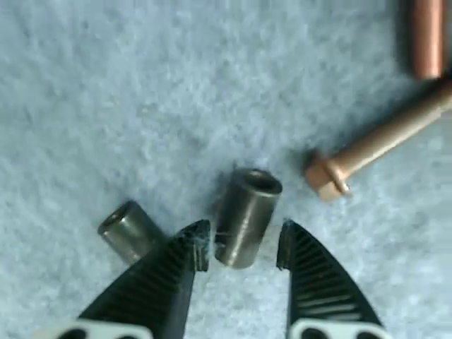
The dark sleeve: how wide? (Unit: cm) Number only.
1.8

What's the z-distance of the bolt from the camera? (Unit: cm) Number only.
10.2

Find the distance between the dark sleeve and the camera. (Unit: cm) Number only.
10.7

